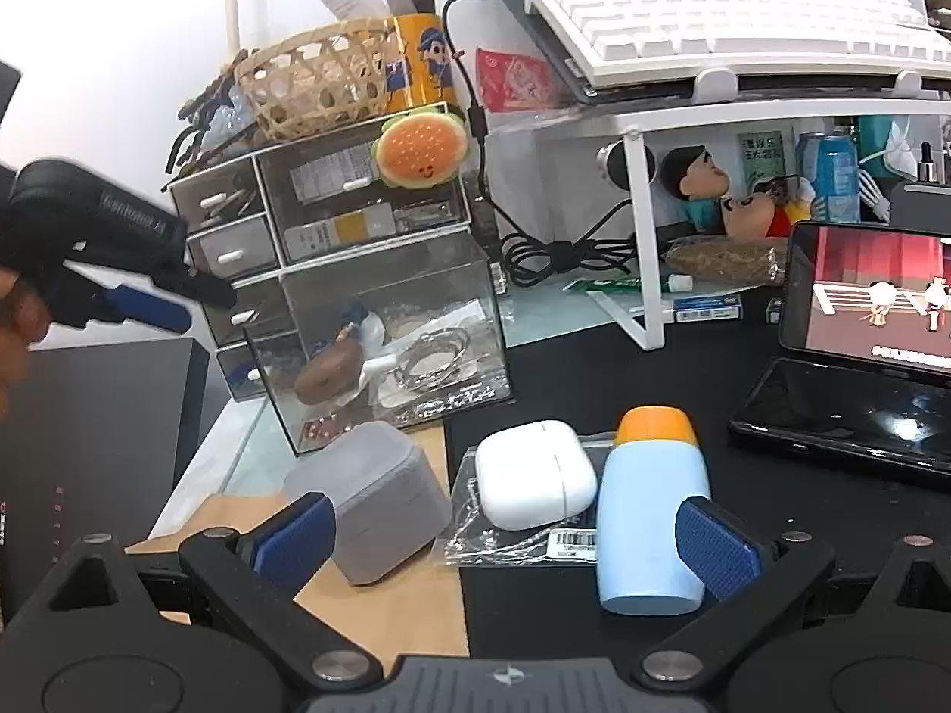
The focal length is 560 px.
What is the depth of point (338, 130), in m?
0.346
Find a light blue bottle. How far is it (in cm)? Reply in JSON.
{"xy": [649, 514], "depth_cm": 17.7}
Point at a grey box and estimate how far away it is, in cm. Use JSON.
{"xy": [381, 500], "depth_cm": 19.5}
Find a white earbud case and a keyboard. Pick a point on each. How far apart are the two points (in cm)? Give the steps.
White earbud case: pixel (535, 472), depth ~ 20.5 cm
Keyboard: pixel (728, 23), depth ~ 27.2 cm
Difference in the image plane ~ 27.4 cm
Depth difference = 27.2 - 20.5 = 6.7 cm
Straight-line distance = sqrt(difference in the image plane**2 + depth difference**2) = sqrt(27.4**2 + 6.7**2) = 28.2 cm
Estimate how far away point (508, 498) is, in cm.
20.0
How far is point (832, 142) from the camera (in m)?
0.421
